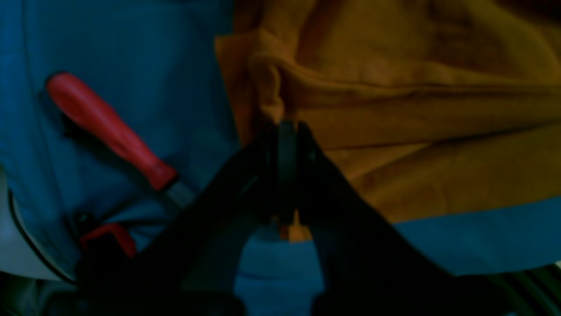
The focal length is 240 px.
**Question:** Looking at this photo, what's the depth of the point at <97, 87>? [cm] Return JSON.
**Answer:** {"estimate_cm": 13.8}

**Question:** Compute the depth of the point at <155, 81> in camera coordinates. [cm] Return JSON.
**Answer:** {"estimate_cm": 13.6}

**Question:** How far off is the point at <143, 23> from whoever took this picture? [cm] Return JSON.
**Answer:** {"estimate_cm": 12.8}

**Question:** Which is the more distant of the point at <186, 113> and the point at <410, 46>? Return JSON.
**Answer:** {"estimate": "point at <186, 113>"}

